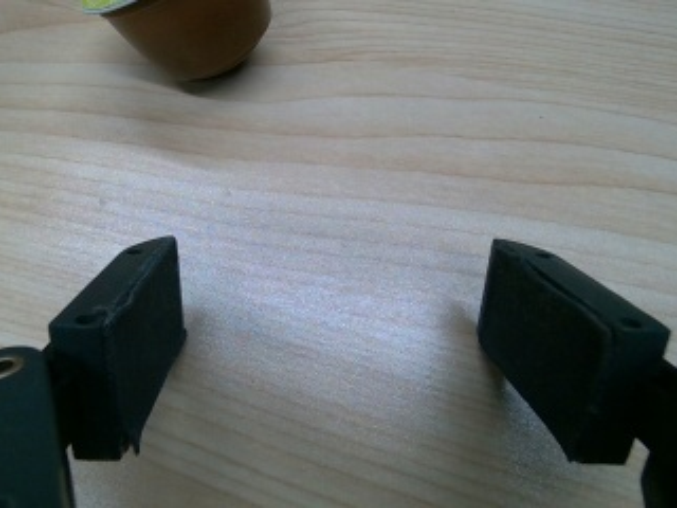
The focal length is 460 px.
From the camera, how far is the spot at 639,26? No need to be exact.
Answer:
about 166 millimeters
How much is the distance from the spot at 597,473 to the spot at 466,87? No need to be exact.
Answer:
about 108 millimeters
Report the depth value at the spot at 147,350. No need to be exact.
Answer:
about 69 millimeters
